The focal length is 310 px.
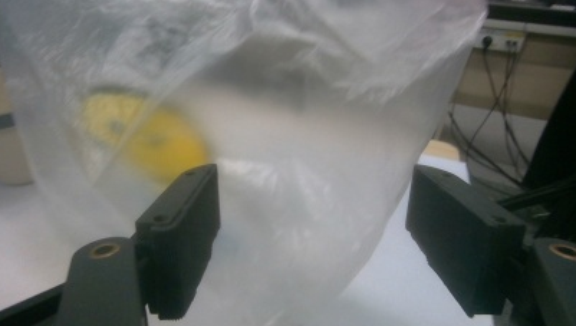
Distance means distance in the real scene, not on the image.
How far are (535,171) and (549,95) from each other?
15.83 inches

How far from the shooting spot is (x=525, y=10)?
88.8cm

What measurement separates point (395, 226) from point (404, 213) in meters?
0.025

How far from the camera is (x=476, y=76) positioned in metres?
1.429

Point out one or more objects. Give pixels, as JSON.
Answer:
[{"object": "bag", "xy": [292, 85]}]

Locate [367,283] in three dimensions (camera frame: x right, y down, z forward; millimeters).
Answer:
(68, 104, 267)

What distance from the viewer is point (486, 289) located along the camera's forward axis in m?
0.071

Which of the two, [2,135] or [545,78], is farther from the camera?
[545,78]

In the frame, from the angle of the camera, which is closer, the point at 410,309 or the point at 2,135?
the point at 410,309

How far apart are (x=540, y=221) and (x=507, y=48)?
2.406ft

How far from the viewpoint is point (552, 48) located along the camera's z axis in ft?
4.136

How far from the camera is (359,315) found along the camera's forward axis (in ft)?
0.797

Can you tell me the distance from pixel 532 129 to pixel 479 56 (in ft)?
1.368

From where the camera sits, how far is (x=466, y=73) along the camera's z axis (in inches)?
56.94

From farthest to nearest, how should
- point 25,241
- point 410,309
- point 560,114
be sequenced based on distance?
1. point 560,114
2. point 25,241
3. point 410,309

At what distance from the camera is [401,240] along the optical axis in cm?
30.8

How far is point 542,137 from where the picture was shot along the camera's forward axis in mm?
1137

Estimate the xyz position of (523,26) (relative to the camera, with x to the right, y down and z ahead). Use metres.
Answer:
(0.955, -0.554, 1.262)
